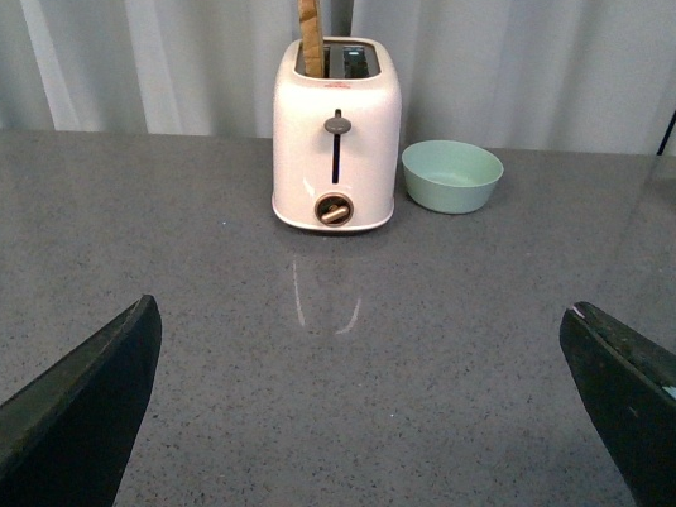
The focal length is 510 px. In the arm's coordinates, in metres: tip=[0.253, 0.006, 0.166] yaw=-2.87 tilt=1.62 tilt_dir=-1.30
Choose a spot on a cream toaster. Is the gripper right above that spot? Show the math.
Cream toaster: at (335, 122)
Going straight down, the gripper lands: below the picture
Offset right in the picture ≈ 0.014 m
Offset up in the picture ≈ 0.357 m
Picture right, in the arm's axes = (cos(yaw), sin(yaw)) = (cos(-2.87), sin(-2.87)) = (-0.963, -0.268)
Picture up, in the arm's axes = (-sin(yaw), cos(yaw)) = (0.268, -0.963)
Move = offset right * picture right + offset up * picture up = 0.014 * (-0.963, -0.268) + 0.357 * (0.268, -0.963) = (0.082, -0.348) m
New position = tip + move = (0.253, 0.006) + (0.082, -0.348) = (0.335, -0.342) m
Distance to move = sqrt(0.082^2 + (-0.348)^2) = 0.358 m
Lined up (within 0.02 m)? 0.358 >= 0.02, so no
